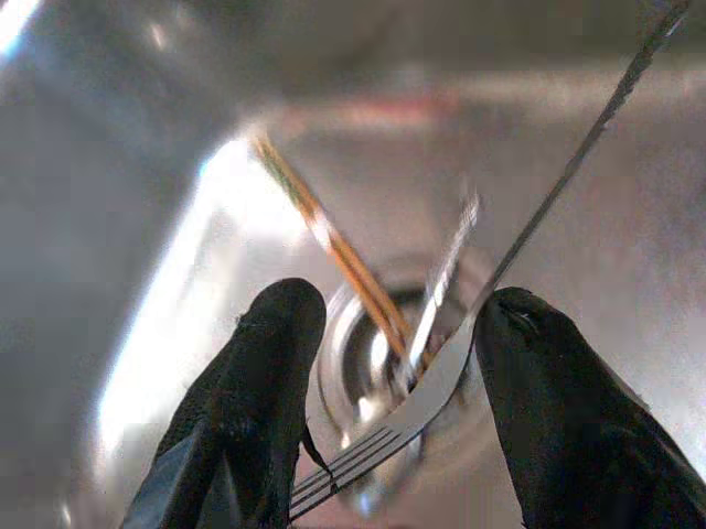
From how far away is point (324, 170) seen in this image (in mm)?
292

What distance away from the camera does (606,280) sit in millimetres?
208

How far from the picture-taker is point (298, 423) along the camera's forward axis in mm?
76

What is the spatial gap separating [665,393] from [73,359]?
1.017 ft

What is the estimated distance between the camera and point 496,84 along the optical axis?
0.794 ft

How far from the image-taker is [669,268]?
202 mm

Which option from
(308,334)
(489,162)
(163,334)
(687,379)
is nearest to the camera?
(308,334)

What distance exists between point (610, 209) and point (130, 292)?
0.28 meters

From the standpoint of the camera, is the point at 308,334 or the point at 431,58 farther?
the point at 431,58

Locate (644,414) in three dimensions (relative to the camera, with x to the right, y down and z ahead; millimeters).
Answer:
(40, 21, 62)

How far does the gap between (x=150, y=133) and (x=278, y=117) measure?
0.08 metres

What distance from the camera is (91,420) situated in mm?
269

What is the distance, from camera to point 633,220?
8.29 inches

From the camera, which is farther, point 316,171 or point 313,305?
point 316,171

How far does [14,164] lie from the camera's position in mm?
232

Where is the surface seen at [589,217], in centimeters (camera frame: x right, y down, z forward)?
(11.4, -2.3, 21.8)

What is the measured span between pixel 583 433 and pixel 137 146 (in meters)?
0.29

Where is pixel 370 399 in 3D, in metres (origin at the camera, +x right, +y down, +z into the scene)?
(0.007, 0.071, 0.239)

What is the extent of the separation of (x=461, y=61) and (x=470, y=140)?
0.04m

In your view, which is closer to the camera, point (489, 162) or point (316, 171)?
point (489, 162)

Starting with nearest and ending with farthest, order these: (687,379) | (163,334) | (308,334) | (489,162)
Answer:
(308,334), (687,379), (489,162), (163,334)

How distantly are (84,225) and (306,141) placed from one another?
0.475 feet

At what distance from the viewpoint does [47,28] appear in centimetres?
23.0
